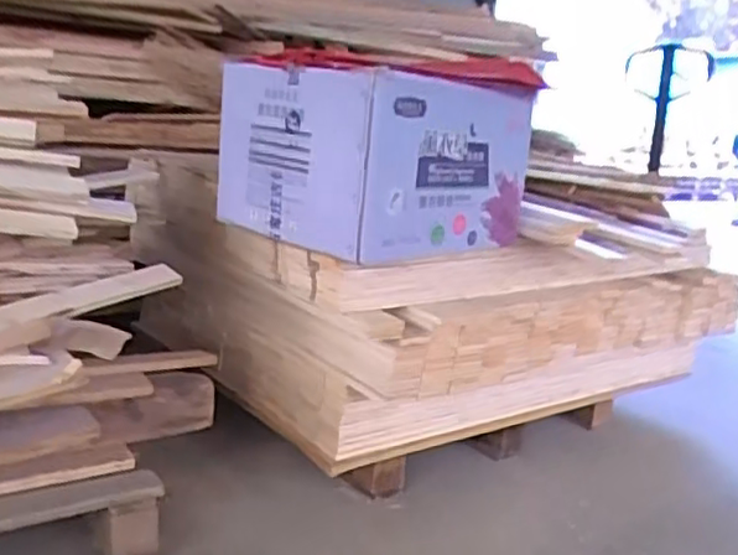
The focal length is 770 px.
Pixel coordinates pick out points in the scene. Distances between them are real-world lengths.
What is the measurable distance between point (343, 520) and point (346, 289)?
546mm

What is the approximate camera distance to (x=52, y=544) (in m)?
1.250

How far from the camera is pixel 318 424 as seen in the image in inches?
56.58

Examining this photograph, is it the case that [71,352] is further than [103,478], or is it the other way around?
[103,478]

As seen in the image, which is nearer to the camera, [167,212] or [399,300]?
[399,300]

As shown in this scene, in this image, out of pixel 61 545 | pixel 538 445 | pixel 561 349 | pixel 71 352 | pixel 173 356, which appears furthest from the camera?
pixel 538 445

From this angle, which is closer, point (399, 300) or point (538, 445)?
point (399, 300)

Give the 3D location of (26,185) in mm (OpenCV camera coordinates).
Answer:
(-546, -147, 1219)

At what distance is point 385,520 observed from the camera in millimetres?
1581

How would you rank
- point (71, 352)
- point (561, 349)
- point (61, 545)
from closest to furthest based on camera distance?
point (71, 352), point (61, 545), point (561, 349)

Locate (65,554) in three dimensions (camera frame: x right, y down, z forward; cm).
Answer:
(-50.4, 45.9, 126.9)

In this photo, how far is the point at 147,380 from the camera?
4.354 feet

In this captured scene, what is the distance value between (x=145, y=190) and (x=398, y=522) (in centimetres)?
99.8

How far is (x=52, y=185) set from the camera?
123.5cm

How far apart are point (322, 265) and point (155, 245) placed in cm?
77.9

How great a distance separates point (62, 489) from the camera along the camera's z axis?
1.269m

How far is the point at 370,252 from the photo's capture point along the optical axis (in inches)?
47.23

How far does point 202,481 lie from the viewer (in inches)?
60.56

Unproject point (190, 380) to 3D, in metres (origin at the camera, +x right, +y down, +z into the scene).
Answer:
(-0.341, 0.197, 1.457)

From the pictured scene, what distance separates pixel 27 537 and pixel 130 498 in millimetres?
164

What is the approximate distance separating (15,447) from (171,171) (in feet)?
2.751

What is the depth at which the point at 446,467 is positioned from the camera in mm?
1728

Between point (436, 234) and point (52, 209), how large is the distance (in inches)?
24.77
